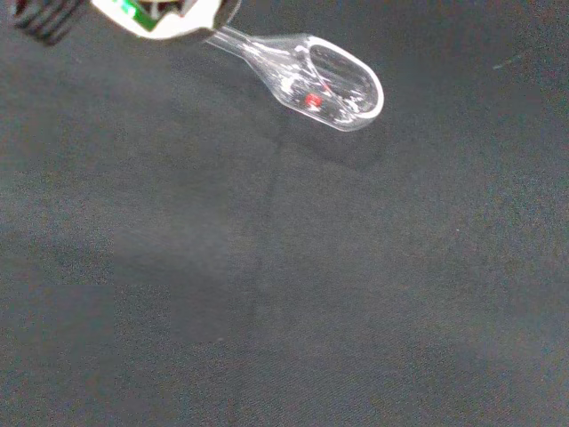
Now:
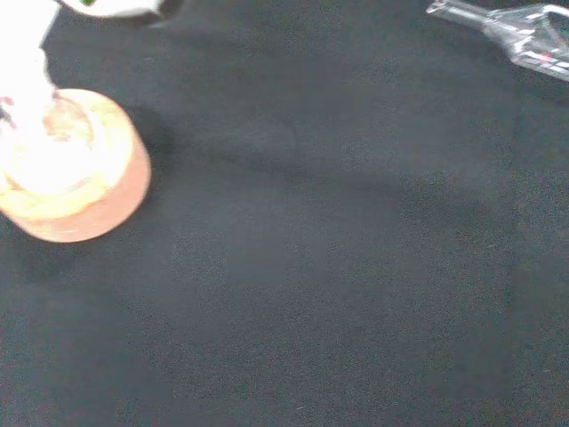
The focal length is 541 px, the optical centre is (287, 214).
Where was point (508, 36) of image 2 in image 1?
[274, 71]
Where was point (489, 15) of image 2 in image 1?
[250, 42]
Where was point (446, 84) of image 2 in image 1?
[193, 122]
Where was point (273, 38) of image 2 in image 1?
out of view
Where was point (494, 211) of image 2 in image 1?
[233, 291]
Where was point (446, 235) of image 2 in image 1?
[166, 326]
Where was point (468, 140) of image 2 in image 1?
[212, 197]
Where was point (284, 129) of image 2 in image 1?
out of view
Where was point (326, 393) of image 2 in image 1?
out of view
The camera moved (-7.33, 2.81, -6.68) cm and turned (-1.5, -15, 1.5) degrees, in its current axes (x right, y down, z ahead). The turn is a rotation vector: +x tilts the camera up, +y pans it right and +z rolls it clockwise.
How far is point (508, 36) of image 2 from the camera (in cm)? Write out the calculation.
Match in image 1: (274, 71)
Lens distortion: small
Corrected for the turn = (274, 71) rotated by (1.5, 15, -1.5) degrees = (414, 50)
Parallax in x = 414 − 508 = -94 px
Pixels from centre = 414 − 287 = 127 px
Depth = (focal length × move right − pixels from centre × move ahead) ÷ parallax = (541 × (-7.33) − 127 × (-6.68)) ÷ (-94) = (-3965.53 − (-848.36)) ÷ (-94) = -3117.17 ÷ (-94) = 33.2 cm
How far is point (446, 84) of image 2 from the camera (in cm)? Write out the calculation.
Match in image 1: (193, 122)
Lens distortion: small
Corrected for the turn = (193, 122) rotated by (1.5, 15, -1.5) degrees = (333, 109)
Parallax in x = 333 − 446 = -113 px
Pixels from centre = 333 − 287 = 46 px
Depth = (focal length × move right − pixels from centre × move ahead) ÷ parallax = (541 × (-7.33) − 46 × (-6.68)) ÷ (-113) = (-3965.53 − (-307.28)) ÷ (-113) = -3658.25 ÷ (-113) = 32.4 cm
